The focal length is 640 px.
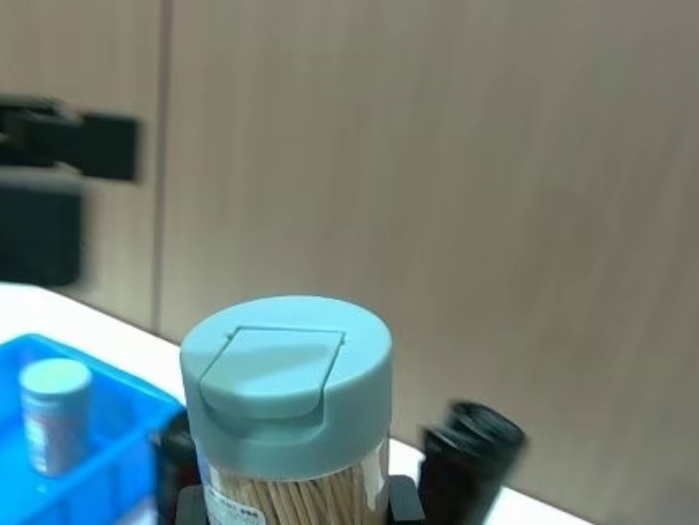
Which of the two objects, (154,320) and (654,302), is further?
(154,320)

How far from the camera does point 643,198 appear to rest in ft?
1.53

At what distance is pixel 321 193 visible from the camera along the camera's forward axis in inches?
22.37

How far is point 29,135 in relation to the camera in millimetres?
169

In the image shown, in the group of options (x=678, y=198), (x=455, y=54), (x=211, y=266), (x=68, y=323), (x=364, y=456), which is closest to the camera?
(x=364, y=456)

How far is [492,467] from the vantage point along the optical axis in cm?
34.3

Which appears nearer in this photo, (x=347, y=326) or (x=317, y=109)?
(x=347, y=326)

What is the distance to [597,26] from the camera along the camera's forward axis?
17.77 inches

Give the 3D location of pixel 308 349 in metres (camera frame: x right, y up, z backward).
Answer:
(-0.008, -0.018, -0.128)

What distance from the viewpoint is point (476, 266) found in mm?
528

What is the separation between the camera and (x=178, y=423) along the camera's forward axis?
11.93 inches

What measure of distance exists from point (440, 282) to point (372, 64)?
0.607 ft

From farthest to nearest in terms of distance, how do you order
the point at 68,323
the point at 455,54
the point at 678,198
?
the point at 68,323
the point at 455,54
the point at 678,198

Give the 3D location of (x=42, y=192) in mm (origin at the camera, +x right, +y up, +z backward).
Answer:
(-53, 12, -107)

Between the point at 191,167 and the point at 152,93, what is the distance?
81 millimetres

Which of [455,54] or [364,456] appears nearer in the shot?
[364,456]

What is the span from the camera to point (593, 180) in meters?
0.48

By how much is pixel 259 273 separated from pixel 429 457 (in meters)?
0.31

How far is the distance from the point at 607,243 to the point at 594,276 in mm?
26

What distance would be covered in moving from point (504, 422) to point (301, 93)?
0.33m

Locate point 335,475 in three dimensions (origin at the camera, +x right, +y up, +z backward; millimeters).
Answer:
(-3, -41, -121)

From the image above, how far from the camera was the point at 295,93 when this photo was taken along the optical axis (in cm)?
55.4

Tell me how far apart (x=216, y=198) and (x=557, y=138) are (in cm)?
31.1
